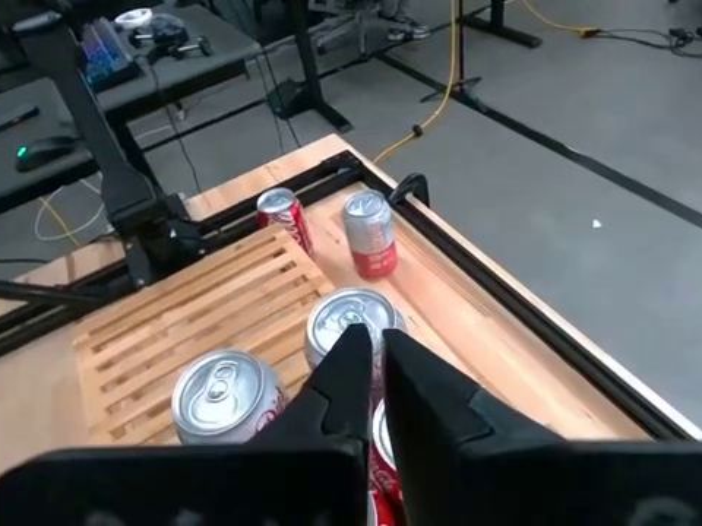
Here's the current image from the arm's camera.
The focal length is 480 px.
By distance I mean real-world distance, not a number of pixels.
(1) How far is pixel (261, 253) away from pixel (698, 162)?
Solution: roughly 218.0 centimeters
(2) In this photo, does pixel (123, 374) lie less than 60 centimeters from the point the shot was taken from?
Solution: yes
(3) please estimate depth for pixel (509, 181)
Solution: Estimated at 211.2 centimeters.
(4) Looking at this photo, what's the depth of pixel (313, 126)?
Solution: Roughly 275.2 centimeters from the viewpoint.
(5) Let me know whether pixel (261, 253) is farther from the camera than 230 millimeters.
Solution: yes
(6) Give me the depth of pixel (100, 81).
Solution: 100.2 centimeters from the camera.
